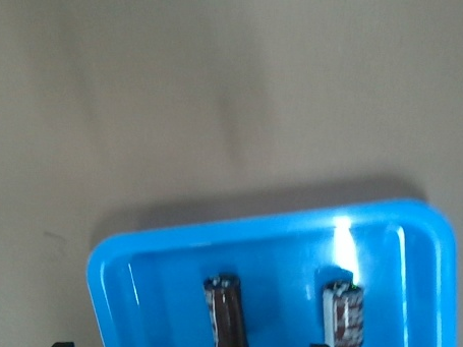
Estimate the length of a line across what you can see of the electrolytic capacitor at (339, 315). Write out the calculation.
True span ≈ 2.7 cm
Edge pixels: (324, 316), (363, 315)
Apparent span = √((363 - 324)² + (316 - 315)²) = 39 px
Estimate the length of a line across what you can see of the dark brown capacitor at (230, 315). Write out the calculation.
True span ≈ 2.4 cm
Edge pixels: (211, 319), (242, 314)
Apparent span = √((242 - 211)² + (319 - 314)²) = 31 px
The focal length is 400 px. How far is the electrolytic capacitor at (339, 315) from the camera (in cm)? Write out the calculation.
Depth = focal length × true span / apparent span = 400 × 2.7 / 39 = 27.7 cm
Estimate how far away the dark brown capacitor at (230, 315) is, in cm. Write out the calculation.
Depth = focal length × true span / apparent span = 400 × 2.4 / 31 = 31.0 cm
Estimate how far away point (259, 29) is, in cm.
26.6
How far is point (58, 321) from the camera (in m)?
0.349
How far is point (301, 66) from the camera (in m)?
0.270
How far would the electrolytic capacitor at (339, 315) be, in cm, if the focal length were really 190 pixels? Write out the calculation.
Depth = focal length × true span / apparent span = 190 × 2.7 / 39 = 13.2 cm
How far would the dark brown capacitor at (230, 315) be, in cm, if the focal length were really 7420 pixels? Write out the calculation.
Depth = focal length × true span / apparent span = 7420 × 2.4 / 31 = 574.5 cm
